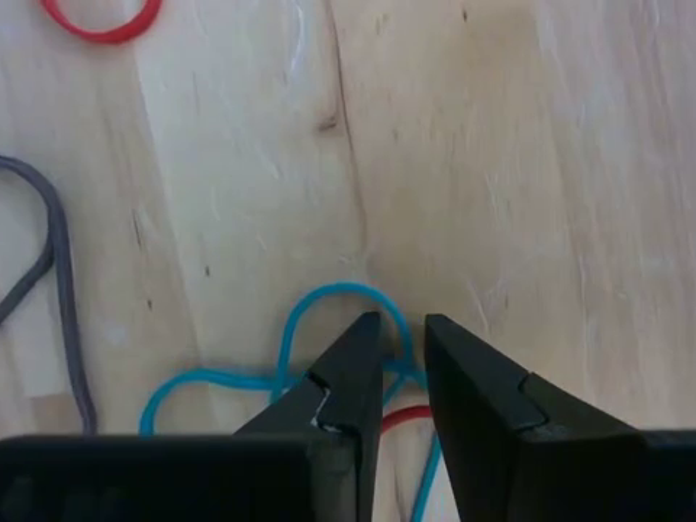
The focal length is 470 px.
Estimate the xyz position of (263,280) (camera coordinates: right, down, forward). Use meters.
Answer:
(-0.019, 0.004, 0.109)

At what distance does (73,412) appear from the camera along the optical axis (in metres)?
0.115

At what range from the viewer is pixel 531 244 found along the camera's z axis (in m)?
0.104

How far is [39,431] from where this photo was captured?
0.116 metres

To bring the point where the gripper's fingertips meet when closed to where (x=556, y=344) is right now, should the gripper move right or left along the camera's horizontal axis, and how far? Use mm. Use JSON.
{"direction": "right", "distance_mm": 32}

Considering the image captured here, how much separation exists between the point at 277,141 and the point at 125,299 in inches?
2.01

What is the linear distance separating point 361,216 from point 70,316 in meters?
0.072

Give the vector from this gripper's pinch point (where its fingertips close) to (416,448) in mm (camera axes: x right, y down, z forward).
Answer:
(1, 26, 1)

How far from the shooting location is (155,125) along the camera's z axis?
0.354 feet

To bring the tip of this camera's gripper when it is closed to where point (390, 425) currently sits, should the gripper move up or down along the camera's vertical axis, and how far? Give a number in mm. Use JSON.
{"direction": "down", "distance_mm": 20}

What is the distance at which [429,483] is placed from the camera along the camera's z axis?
0.110 m

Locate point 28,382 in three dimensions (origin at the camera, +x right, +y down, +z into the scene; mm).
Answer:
(-76, 29, 115)

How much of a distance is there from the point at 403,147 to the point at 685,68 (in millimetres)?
64

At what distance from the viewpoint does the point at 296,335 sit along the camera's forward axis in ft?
0.361

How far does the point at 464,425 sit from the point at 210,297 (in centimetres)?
6.3

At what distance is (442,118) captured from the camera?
10.3cm

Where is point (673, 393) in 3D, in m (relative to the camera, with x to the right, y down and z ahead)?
(0.075, 0.031, 0.105)

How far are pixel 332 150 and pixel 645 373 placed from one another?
0.088 m

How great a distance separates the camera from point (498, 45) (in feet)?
0.332

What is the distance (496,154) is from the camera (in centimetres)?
10.3

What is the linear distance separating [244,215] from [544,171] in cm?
6.8

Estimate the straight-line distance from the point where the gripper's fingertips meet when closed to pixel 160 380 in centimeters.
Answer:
6.1
